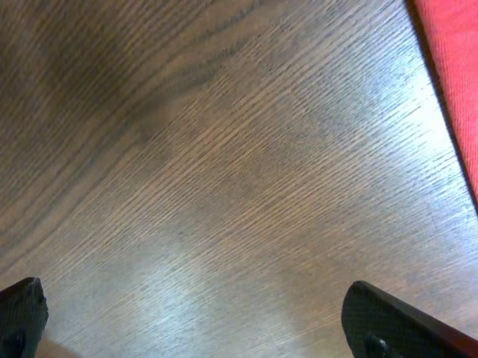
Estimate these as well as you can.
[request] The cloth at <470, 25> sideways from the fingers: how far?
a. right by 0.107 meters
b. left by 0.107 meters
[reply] a.
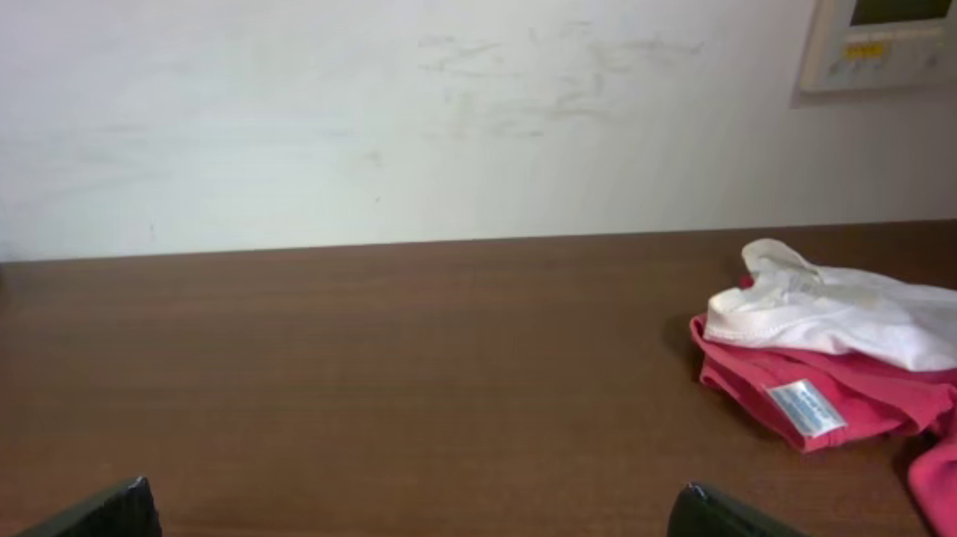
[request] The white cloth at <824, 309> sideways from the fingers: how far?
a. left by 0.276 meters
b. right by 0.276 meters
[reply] b.
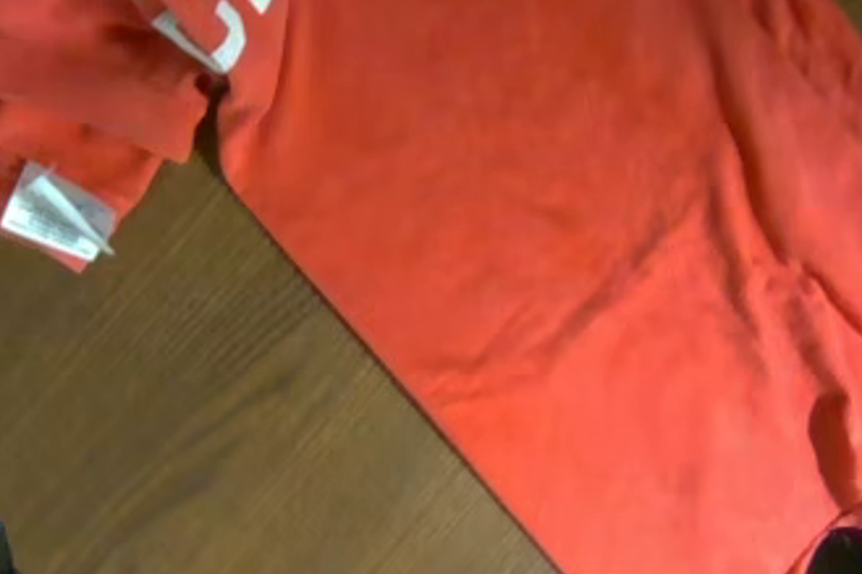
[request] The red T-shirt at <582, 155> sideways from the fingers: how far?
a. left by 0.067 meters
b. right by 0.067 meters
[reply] b.
